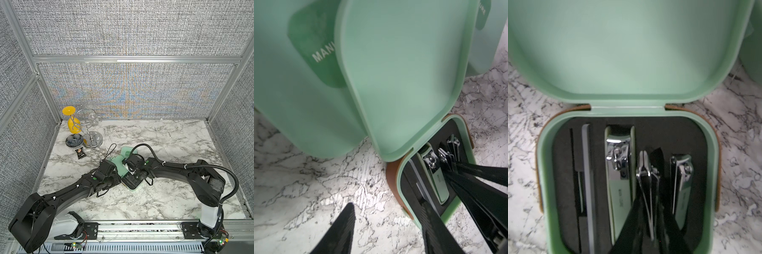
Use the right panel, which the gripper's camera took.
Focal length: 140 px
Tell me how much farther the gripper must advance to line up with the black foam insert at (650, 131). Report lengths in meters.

0.019 m

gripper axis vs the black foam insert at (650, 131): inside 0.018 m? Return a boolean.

False

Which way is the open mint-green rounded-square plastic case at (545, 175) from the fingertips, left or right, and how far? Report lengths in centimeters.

Left: 6.7 cm

